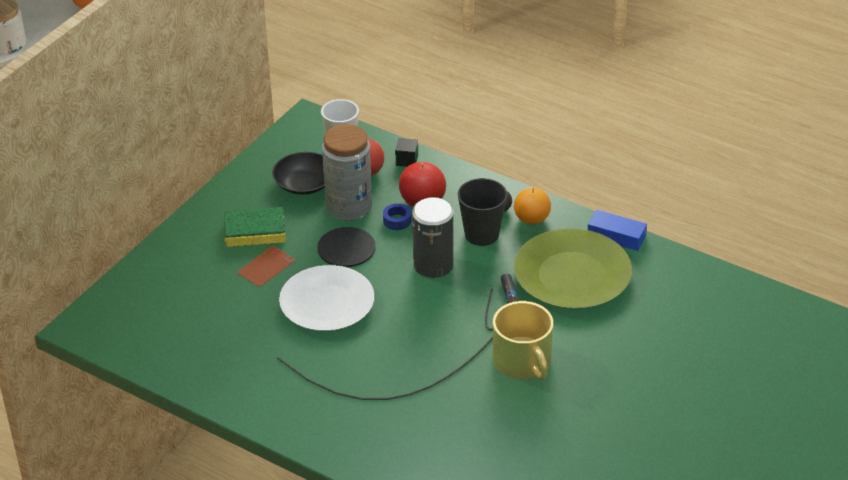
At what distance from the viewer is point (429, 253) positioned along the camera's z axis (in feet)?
9.586

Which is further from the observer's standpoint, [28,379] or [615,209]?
[615,209]

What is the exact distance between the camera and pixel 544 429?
2.710 m

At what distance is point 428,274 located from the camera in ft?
9.687

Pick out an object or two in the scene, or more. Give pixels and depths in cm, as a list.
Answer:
- card [266, 266]: 298.7 cm
- block [406, 152]: 315.8 cm

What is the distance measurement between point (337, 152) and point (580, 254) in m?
0.433

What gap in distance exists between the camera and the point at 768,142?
167.43 inches

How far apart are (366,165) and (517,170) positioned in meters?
1.216

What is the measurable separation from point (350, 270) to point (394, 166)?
0.971 ft

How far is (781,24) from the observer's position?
461.3 cm

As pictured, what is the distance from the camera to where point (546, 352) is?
9.103ft

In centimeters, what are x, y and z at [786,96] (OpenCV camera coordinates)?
(87.4, -34.6, 438.6)

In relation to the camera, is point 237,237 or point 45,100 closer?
point 45,100

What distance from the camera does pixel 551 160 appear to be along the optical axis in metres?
4.211

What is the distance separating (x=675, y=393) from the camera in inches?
108.75

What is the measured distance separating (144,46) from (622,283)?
87.3cm

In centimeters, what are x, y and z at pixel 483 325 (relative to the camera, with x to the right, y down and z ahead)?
(9.4, 13.5, 287.8)

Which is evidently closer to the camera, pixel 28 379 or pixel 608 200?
pixel 28 379
